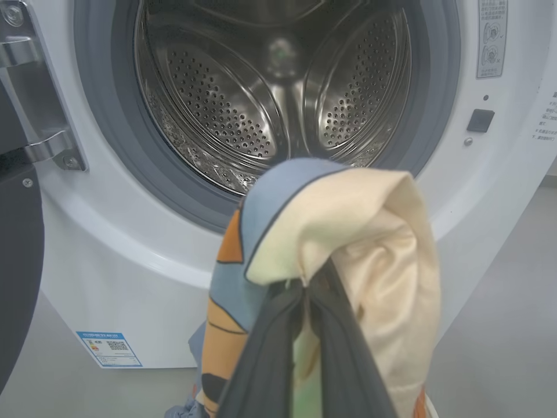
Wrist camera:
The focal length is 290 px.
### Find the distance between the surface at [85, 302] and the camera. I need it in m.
0.390 m

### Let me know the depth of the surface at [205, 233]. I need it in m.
0.347 m

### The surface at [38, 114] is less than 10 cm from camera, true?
No

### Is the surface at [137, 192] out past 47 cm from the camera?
No

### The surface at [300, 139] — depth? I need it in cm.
63.0 cm

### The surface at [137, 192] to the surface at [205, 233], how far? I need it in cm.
8.3 cm

